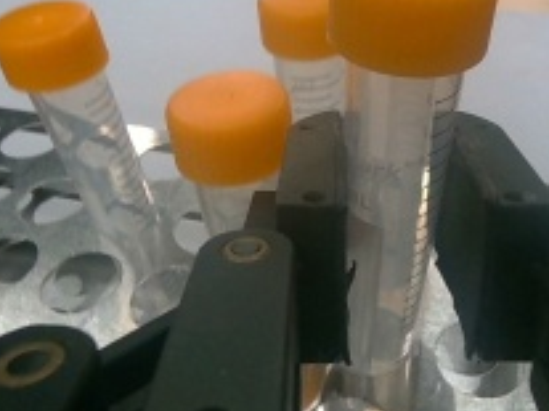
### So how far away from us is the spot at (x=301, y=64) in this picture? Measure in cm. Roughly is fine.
Roughly 12 cm.

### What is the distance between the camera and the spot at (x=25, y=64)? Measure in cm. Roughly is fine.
Close to 12 cm.

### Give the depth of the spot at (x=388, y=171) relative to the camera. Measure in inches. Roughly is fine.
It's about 3 in away.

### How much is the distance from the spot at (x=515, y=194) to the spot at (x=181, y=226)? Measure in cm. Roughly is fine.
Around 10 cm, point to point.

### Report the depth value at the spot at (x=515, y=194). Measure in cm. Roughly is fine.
Maybe 7 cm.

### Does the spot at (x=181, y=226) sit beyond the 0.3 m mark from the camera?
No

